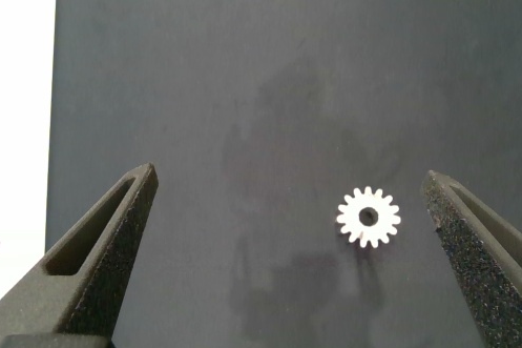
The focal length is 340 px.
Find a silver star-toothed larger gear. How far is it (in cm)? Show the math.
Location: (368, 201)
Opposite edges: (338, 207), (394, 226)
Size in pixels = √((394 - 338)² + (226 - 207)²) = 59 px
Real size ≈ 4.7 cm
Depth = focal length · real size / size in pixels = 340 · 4.7 / 59 = 27.1 cm
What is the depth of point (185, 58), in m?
0.365
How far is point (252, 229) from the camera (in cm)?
32.5
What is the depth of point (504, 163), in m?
0.306
